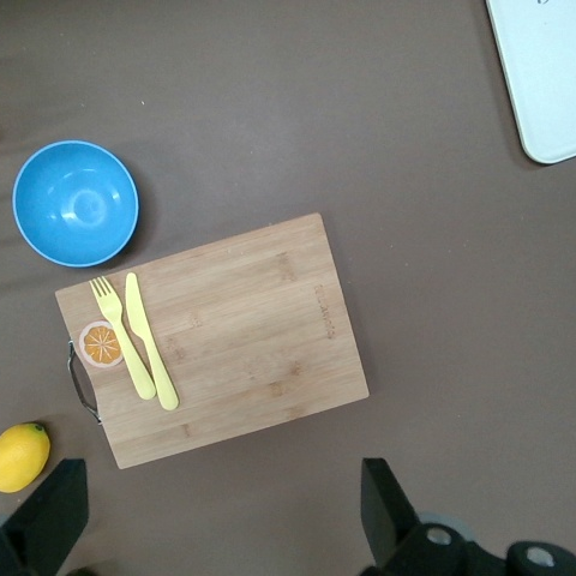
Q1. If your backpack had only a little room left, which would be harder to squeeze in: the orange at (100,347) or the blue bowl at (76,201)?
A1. the blue bowl

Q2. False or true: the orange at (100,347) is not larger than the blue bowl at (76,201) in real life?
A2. true

